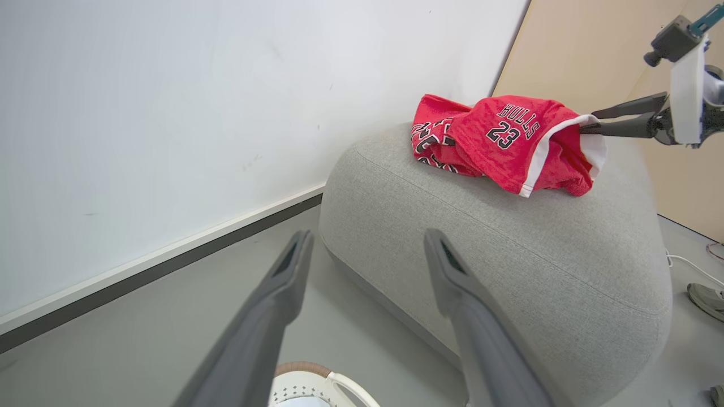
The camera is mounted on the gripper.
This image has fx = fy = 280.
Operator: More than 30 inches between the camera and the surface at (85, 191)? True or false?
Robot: False.
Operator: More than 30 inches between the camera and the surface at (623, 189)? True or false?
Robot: False.
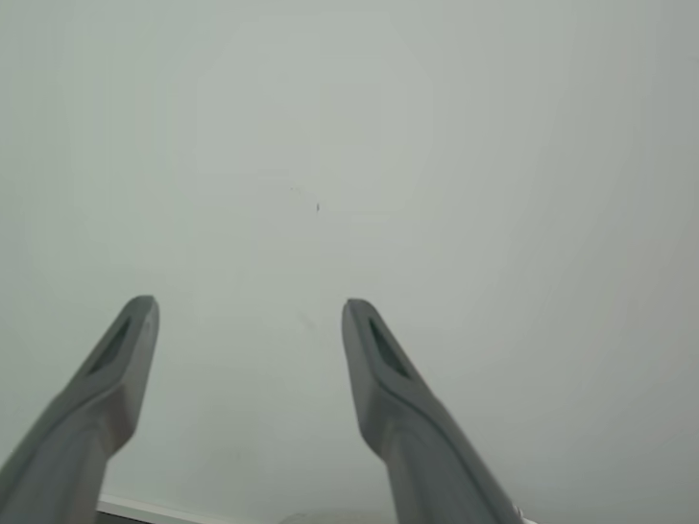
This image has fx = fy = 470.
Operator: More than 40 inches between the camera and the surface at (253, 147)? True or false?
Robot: False.
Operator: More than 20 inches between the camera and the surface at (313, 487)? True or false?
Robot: True.
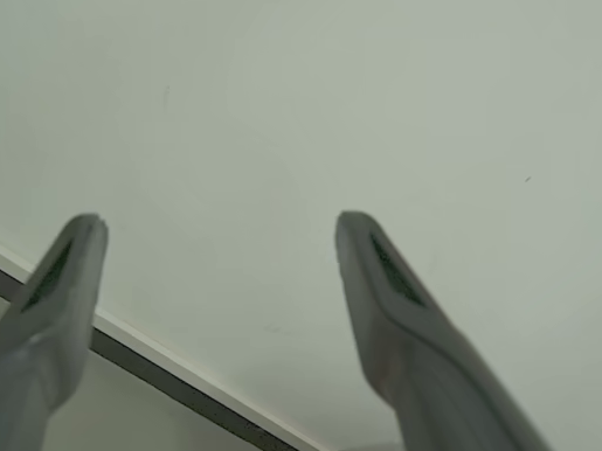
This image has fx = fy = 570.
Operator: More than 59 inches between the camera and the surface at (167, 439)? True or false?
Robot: False.
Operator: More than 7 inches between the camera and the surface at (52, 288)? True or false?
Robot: False.
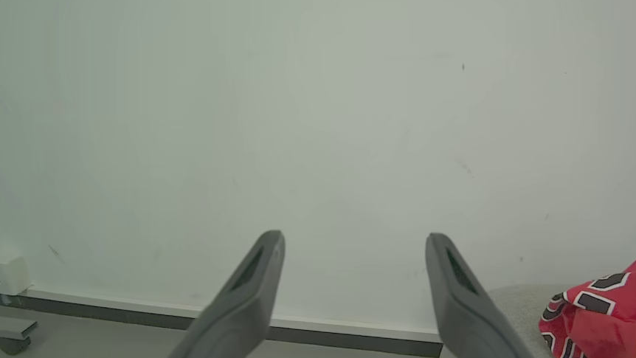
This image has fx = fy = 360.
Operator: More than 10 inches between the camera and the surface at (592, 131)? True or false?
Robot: True.
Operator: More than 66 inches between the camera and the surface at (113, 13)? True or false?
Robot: False.
